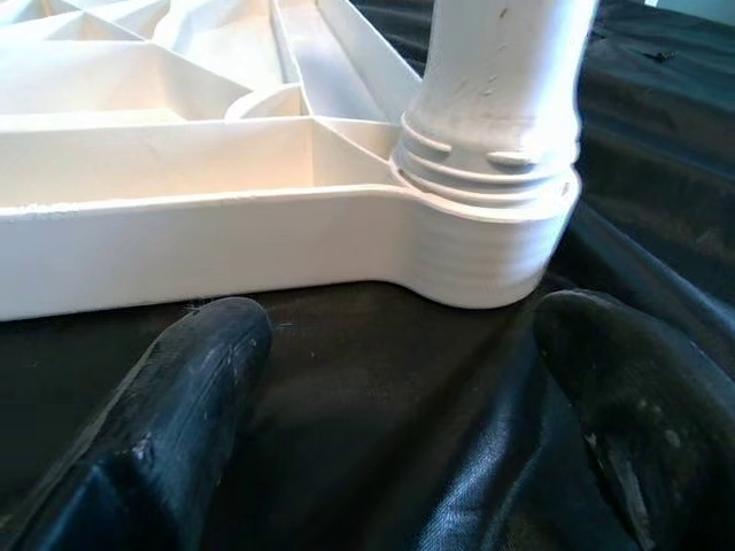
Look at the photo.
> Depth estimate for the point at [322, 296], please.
14 centimetres.
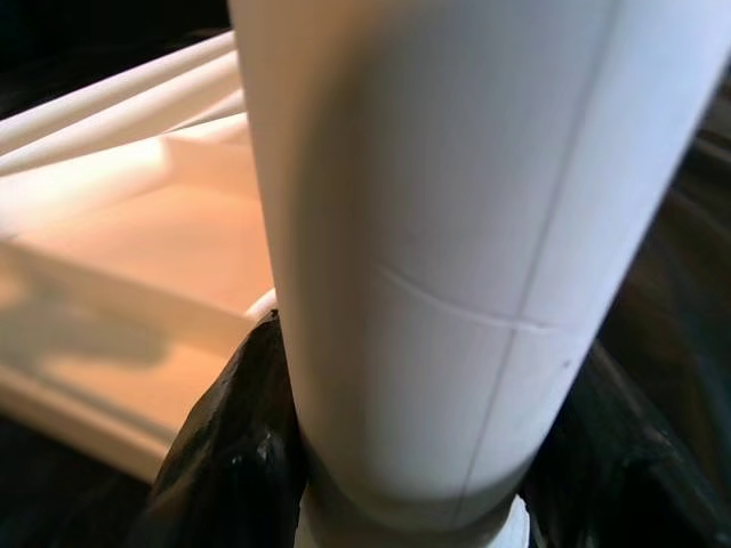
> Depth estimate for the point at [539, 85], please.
4 centimetres.
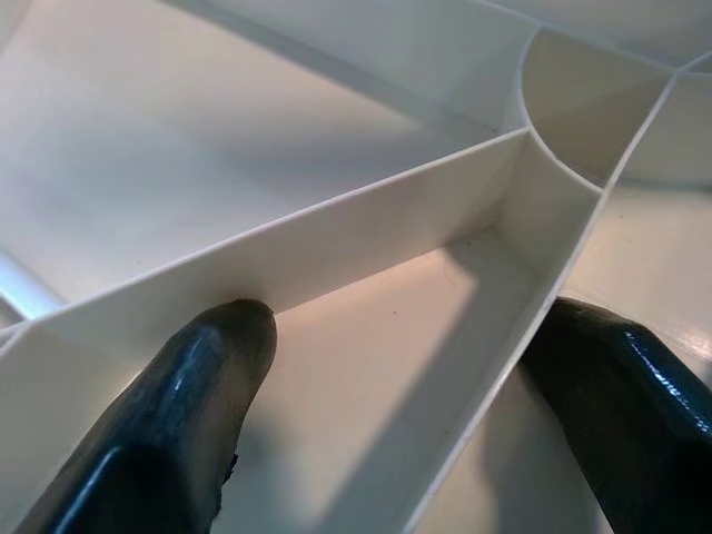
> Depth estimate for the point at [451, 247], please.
11 centimetres.
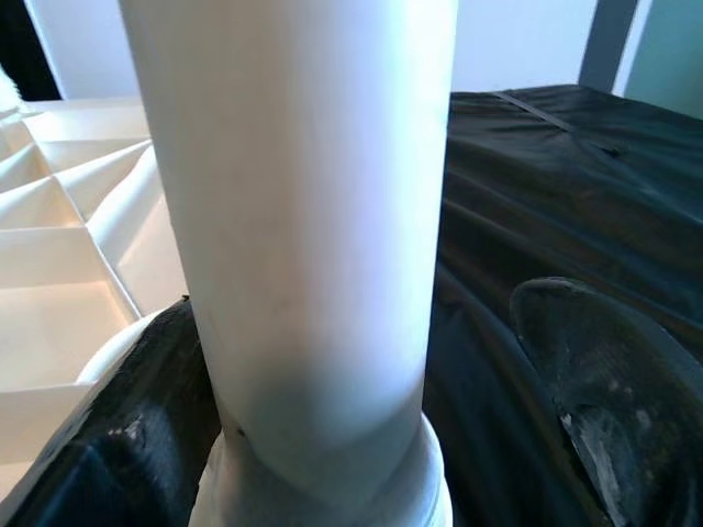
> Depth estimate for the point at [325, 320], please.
5 centimetres.
